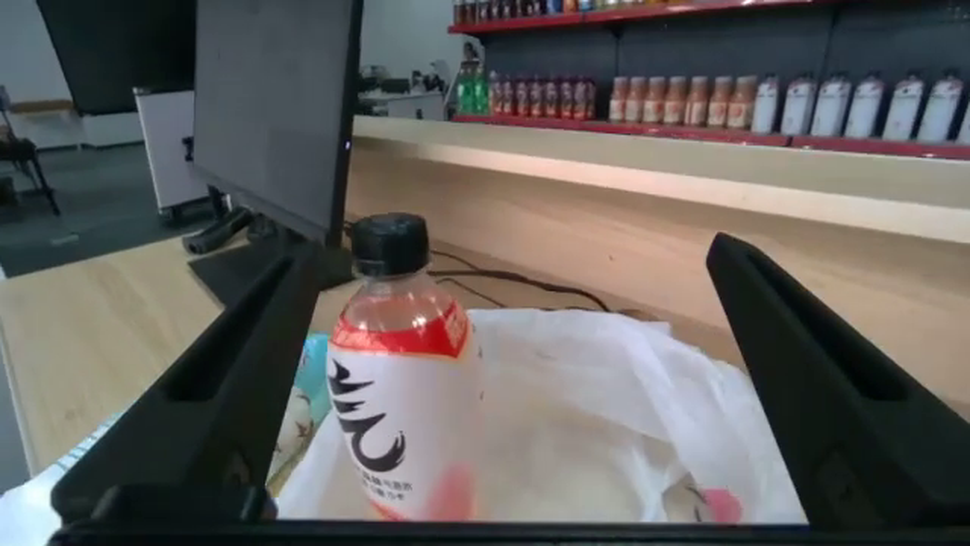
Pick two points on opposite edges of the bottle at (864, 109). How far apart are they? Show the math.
True span ≈ 18.7 cm
Edges: (857, 137), (874, 72)
Span in pixels = √((874 − 857)² + (137 − 72)²) = 67 px
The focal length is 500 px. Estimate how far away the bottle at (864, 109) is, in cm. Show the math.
Depth = focal length × true span ÷ span in pixels = 500 × 18.7 ÷ 67 = 139.6 cm
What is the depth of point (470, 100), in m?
2.268
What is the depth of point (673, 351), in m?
0.300
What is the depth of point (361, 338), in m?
0.138
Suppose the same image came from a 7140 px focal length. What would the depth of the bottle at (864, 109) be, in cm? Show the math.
Depth = focal length × true span ÷ span in pixels = 7140 × 18.7 ÷ 67 = 1992.8 cm
